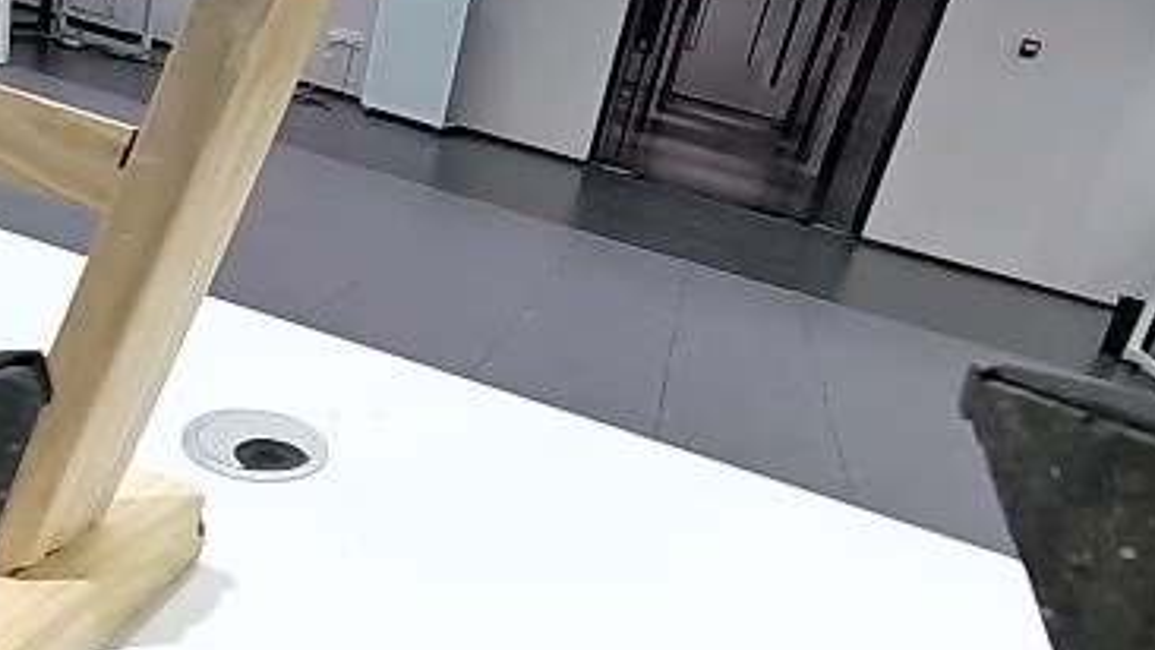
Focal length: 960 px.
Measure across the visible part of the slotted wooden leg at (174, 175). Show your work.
True size ~ 3.1 cm
Edge pixels: (132, 158), (243, 203)
Size in pixels = sqrt((243 - 132)**2 + (203 - 158)**2) = 120 px
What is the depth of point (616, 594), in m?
0.36
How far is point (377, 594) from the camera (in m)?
0.32
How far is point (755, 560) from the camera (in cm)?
40.8
